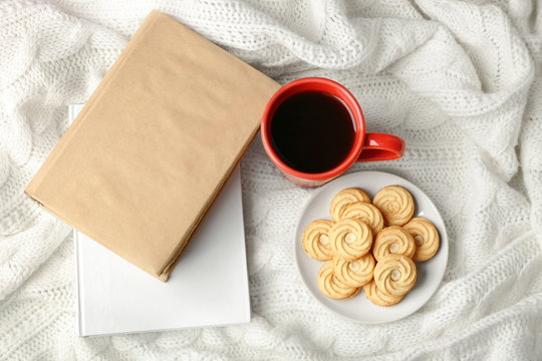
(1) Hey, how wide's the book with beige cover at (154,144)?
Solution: Roughly 5.8 in
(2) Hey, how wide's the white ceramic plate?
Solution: Roughly 6.1 in
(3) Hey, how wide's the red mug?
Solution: Roughly 3.8 in
